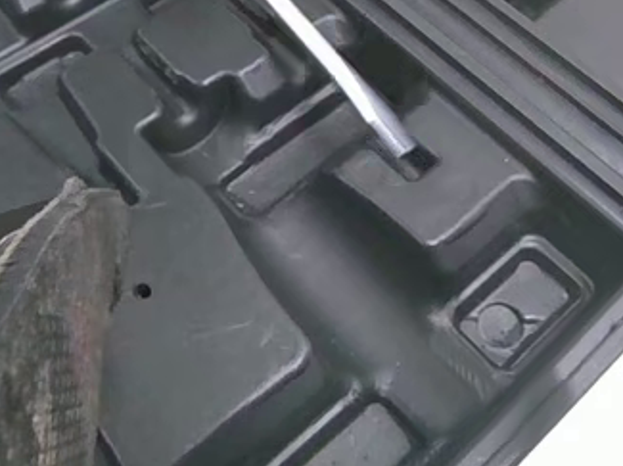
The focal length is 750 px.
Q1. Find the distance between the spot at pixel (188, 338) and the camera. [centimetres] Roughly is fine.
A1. 14

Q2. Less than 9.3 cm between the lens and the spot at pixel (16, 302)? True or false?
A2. True.

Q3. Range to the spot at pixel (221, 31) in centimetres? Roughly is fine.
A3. 18

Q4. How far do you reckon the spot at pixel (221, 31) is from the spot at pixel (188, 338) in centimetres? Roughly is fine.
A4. 7

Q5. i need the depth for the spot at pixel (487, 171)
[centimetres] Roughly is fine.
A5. 16

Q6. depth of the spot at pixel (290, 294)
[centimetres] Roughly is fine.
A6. 15

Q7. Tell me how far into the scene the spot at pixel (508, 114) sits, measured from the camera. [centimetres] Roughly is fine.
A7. 16

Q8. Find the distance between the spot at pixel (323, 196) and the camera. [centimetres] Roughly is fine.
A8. 16

